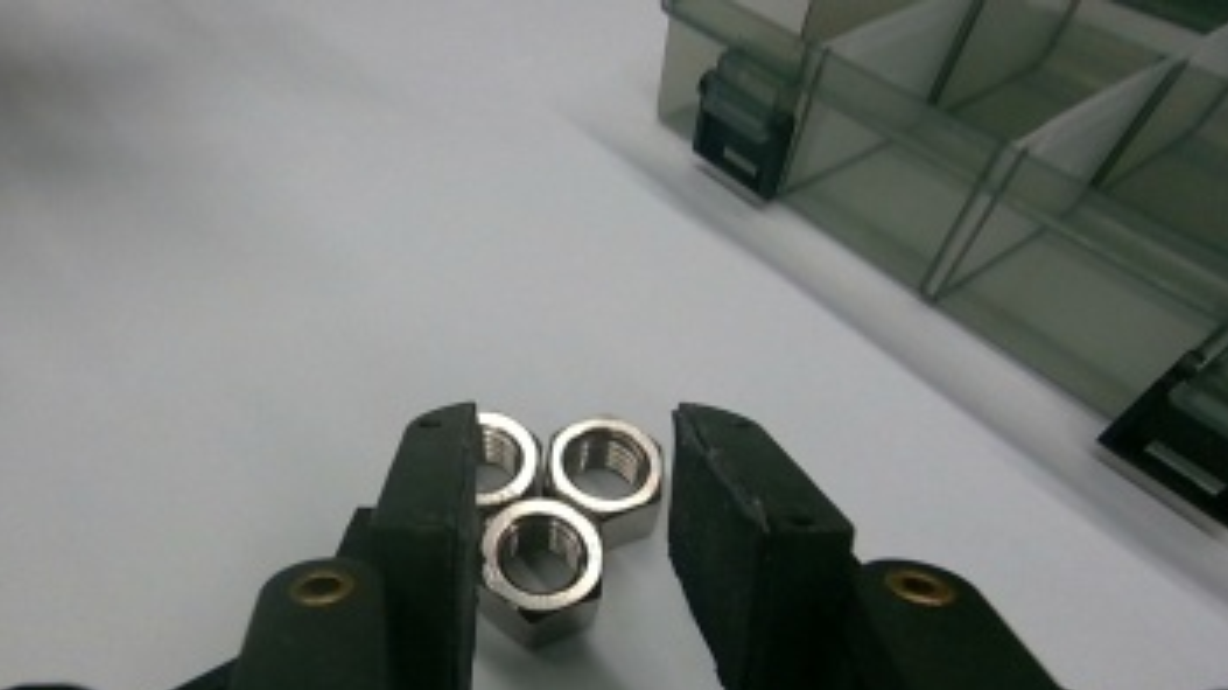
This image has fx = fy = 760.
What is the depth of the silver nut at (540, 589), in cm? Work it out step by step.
True span: about 2.4 cm
Edges: (540, 502), (540, 646)
Span in pixels = 646 - 502 = 144 px
Depth = focal length * true span / span in pixels = 760 * 2.4 / 144 = 12.7 cm
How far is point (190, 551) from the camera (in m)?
0.138
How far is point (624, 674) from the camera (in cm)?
12.4
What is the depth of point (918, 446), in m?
0.153
